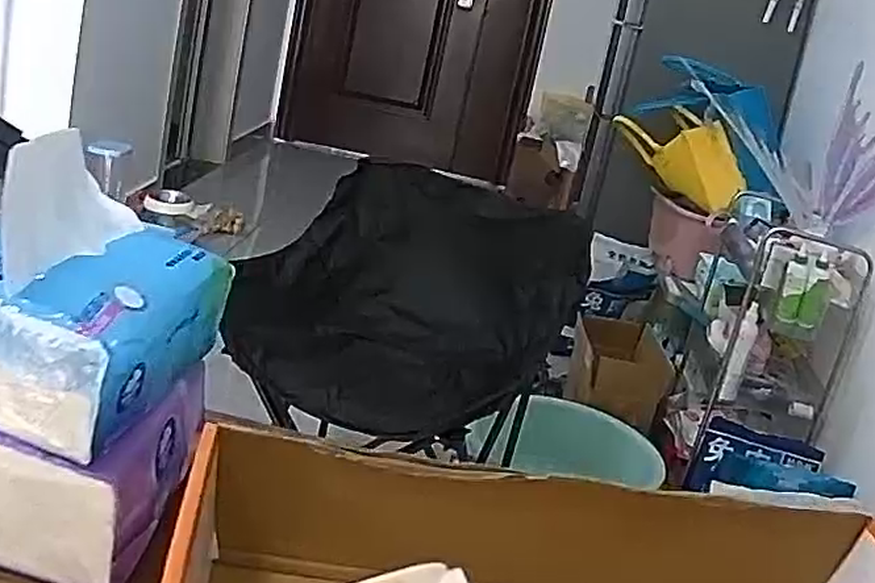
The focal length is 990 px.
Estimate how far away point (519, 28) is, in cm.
432.0
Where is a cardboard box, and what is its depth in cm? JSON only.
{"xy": [619, 365], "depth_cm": 216.2}
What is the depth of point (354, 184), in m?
1.721
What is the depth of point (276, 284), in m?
1.612
